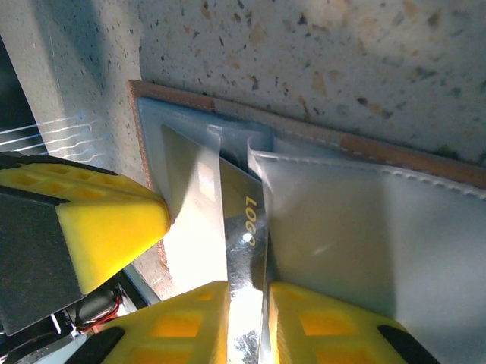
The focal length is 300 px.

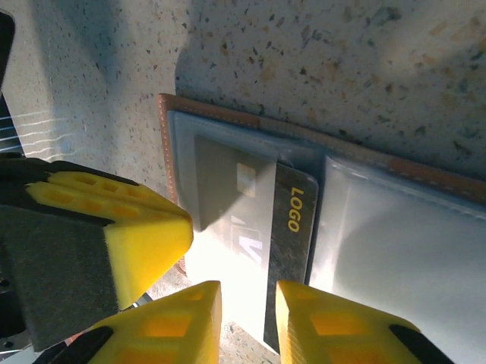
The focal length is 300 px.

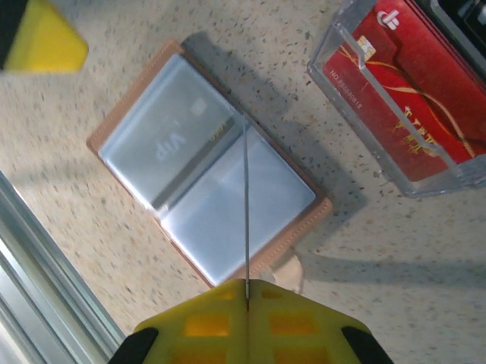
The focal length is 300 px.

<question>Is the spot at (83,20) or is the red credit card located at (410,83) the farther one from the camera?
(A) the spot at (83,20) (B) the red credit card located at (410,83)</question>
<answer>A</answer>
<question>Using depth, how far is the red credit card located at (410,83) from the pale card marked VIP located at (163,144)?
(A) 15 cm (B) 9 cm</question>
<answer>A</answer>
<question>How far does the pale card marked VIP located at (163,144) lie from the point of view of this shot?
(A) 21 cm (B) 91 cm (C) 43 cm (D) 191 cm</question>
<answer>A</answer>
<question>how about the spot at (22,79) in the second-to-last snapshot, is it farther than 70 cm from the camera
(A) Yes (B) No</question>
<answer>B</answer>
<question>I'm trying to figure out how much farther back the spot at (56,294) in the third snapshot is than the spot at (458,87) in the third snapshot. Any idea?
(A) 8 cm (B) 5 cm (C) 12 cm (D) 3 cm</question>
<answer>C</answer>
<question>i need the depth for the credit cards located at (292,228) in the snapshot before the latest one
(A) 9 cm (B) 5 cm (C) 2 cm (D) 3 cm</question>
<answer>A</answer>
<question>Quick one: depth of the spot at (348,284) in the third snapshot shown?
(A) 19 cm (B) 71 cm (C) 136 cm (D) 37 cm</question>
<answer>A</answer>
